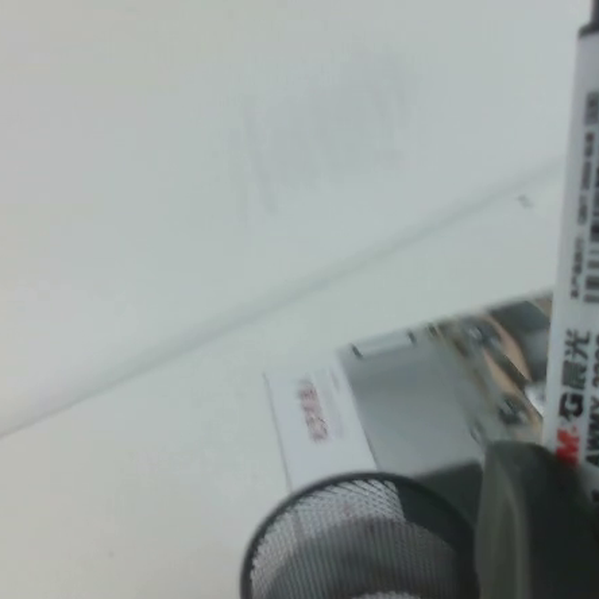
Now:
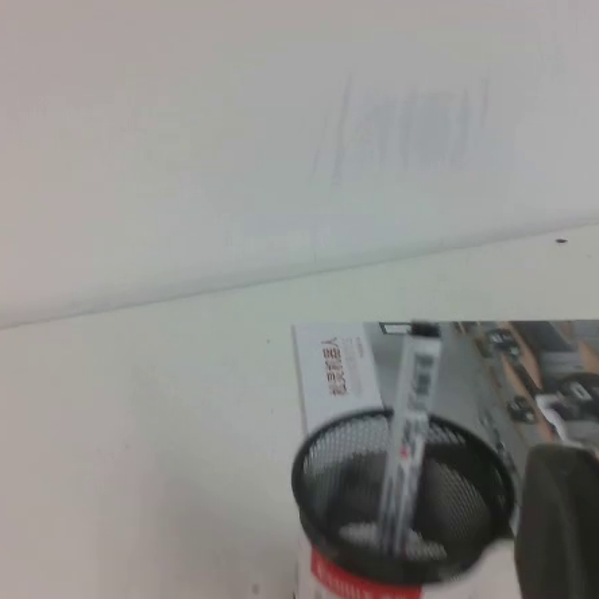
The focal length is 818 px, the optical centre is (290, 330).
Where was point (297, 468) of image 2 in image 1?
[245, 578]
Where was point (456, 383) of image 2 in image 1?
[440, 395]
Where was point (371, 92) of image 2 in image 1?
[280, 114]
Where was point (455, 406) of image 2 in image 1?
[442, 422]
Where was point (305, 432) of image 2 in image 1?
[290, 491]
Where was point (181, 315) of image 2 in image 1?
[150, 388]
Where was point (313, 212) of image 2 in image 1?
[258, 248]
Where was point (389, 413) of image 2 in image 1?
[340, 481]
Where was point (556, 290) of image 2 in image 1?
[530, 262]
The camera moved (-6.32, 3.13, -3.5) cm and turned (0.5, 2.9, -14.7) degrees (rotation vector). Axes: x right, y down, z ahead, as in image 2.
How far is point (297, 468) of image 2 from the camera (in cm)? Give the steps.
Match in image 1: (245, 578)
Lens distortion: small
With the camera's turn undone = (245, 578) rotated by (-0.5, -2.9, 14.7) degrees = (141, 562)
Parallax in x = 141 - 297 = -156 px
Pixels from centre = 141 - 290 = -149 px
Depth = (focal length * move right - pixels from centre * move ahead) / parallax = (818 * (-6.32) - (-149) * (-3.5)) / (-156) = (-5169.76 - 521.5) / (-156) = -5691.26 / (-156) = 36.5 cm
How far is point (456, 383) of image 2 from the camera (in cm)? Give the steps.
Match in image 1: (440, 395)
Lens distortion: small
With the camera's turn undone = (440, 395) rotated by (-0.5, -2.9, 14.7) degrees = (376, 432)
Parallax in x = 376 - 456 = -80 px
Pixels from centre = 376 - 290 = 86 px
Depth = (focal length * move right - pixels from centre * move ahead) / parallax = (818 * (-6.32) - 86 * (-3.5)) / (-80) = (-5169.76 - (-301)) / (-80) = -4868.76 / (-80) = 60.9 cm
